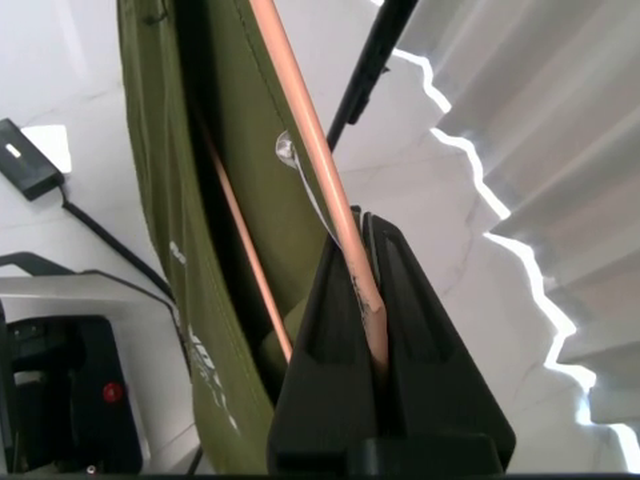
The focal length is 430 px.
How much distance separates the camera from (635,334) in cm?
100.5

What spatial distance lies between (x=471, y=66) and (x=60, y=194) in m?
1.24

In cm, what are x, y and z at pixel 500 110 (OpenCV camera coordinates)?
(55.0, -39.7, 129.3)

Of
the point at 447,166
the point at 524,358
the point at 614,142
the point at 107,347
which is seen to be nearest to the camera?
the point at 107,347

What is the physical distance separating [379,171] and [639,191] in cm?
67.9

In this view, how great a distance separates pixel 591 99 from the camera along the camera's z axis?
3.388ft

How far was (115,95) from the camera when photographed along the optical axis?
1.26m

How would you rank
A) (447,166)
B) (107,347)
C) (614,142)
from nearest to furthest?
(107,347) < (614,142) < (447,166)

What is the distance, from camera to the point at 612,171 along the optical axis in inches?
40.14

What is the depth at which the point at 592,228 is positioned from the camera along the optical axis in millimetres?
1100

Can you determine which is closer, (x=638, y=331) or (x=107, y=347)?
(x=107, y=347)

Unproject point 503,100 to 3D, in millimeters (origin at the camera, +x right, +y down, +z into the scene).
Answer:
(550, -419, 1273)

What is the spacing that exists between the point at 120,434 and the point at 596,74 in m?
1.25

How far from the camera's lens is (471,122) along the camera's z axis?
4.538 feet

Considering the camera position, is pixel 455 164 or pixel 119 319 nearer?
pixel 119 319

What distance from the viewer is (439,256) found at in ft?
4.17

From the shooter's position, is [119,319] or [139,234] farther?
[139,234]

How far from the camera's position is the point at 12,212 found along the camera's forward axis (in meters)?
1.04

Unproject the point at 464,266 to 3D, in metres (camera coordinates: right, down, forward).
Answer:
(0.432, 0.076, 1.276)

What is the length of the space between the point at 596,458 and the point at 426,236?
2.433 feet

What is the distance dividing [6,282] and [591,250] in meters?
1.31

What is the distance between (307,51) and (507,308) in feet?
3.55

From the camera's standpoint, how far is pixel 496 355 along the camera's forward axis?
117.6 cm
